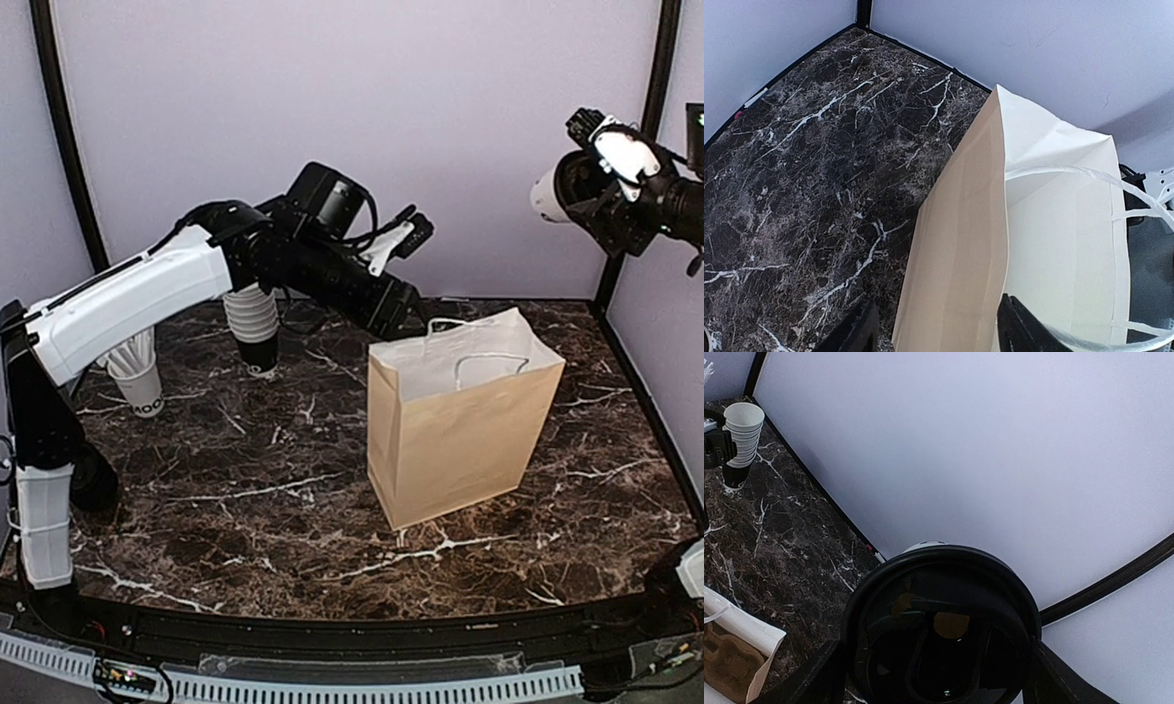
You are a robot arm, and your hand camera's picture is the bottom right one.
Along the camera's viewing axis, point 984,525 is 22.1 inches out.
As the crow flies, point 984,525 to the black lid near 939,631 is 19.2 inches.
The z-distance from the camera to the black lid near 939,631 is 3.4 inches.
